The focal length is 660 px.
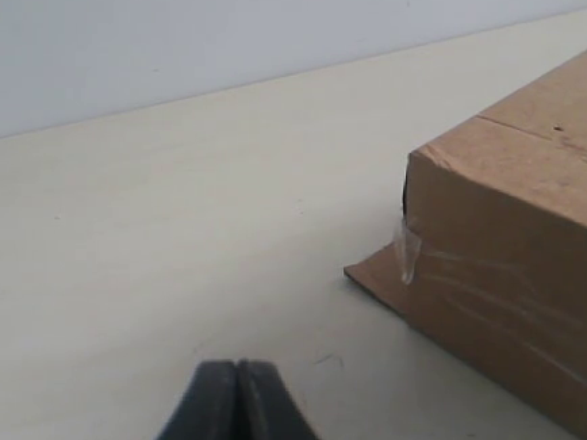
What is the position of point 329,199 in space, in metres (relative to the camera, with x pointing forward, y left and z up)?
(0.481, -0.025, 0.015)

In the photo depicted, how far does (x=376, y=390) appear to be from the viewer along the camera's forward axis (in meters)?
0.336

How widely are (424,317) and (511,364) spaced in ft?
0.171

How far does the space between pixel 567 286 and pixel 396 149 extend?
0.270 m

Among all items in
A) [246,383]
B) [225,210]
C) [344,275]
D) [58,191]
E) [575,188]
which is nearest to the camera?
[246,383]

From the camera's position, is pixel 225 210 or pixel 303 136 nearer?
pixel 225 210

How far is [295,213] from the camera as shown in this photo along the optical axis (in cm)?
47.3

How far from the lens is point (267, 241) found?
45.1 cm

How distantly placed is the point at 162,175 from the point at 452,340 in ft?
0.962

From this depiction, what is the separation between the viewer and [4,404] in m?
0.359

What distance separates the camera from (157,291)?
16.60 inches

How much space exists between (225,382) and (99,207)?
439 millimetres

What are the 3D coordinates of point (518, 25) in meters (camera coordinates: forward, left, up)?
(0.689, -0.221, 0.192)

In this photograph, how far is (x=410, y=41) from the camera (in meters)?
0.687

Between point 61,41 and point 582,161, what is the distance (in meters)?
0.484

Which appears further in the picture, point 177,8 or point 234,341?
point 177,8

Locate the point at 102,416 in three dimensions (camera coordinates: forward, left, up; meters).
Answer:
(0.344, 0.101, -0.104)

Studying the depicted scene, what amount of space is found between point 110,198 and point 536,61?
0.391 m

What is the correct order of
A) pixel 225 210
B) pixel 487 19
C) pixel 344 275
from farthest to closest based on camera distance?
1. pixel 487 19
2. pixel 225 210
3. pixel 344 275

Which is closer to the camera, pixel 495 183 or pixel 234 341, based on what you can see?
pixel 495 183

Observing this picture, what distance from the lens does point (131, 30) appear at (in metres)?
0.618

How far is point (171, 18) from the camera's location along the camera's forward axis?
0.619 metres

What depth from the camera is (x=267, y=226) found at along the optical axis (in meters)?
0.464
